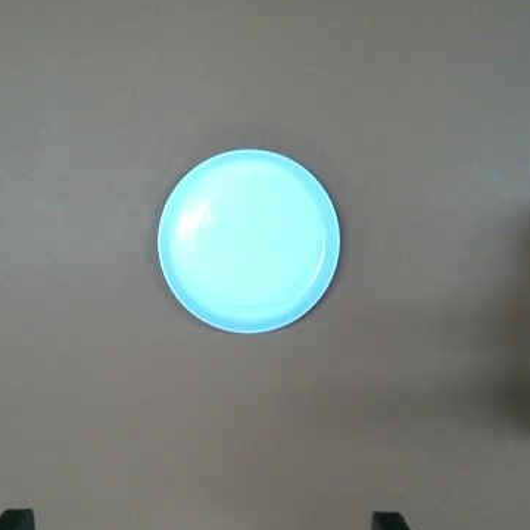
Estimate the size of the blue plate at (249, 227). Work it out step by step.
Real size ~ 18.4 cm
Edge pixels: (248, 150), (248, 331)
Size in the image = 331 - 150 = 181 px
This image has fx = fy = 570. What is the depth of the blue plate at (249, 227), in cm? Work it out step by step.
Distance = focal length * real size / size in the image = 570 * 18.4 / 181 = 57.9 cm
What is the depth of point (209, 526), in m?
0.644
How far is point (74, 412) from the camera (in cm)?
63.5
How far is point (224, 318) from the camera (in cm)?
60.1
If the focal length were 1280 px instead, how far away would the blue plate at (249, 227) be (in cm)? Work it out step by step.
Distance = focal length * real size / size in the image = 1280 * 18.4 / 181 = 130.1 cm
